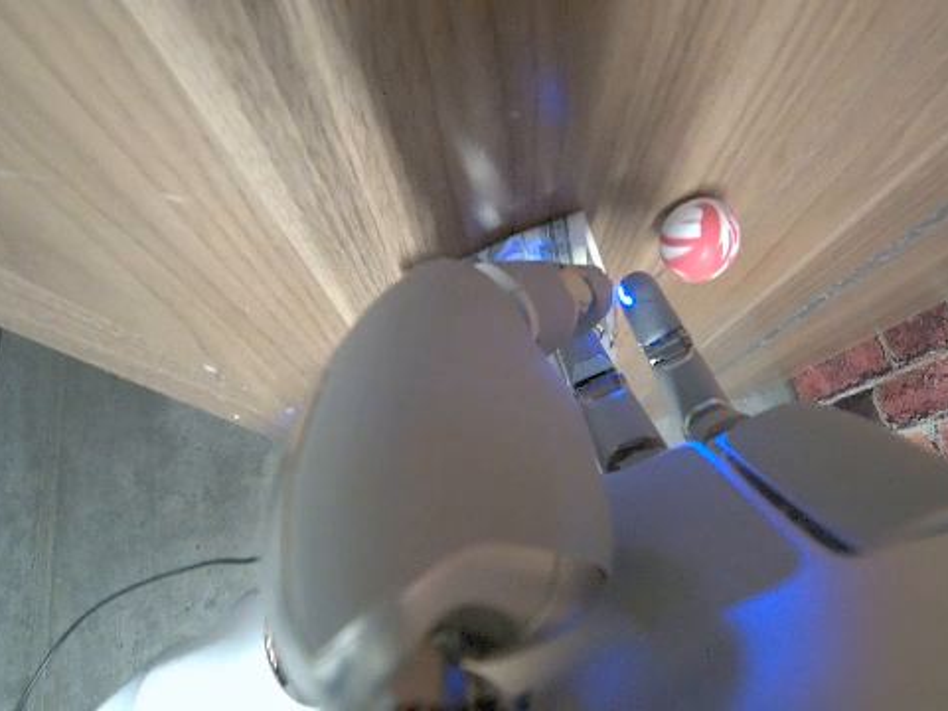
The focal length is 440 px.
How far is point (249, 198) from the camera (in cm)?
13.3
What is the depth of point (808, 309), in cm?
40.6
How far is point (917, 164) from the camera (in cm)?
21.7
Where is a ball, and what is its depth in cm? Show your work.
Position in the image: (694, 237)
Edge pixels: (680, 202), (717, 276)
Span in the image = √((717 - 680)² + (276 - 202)²) = 83 px
Actual span ≈ 3.3 cm
Depth = focal length × actual span / span in the image = 440 × 3.3 / 83 = 17.5 cm
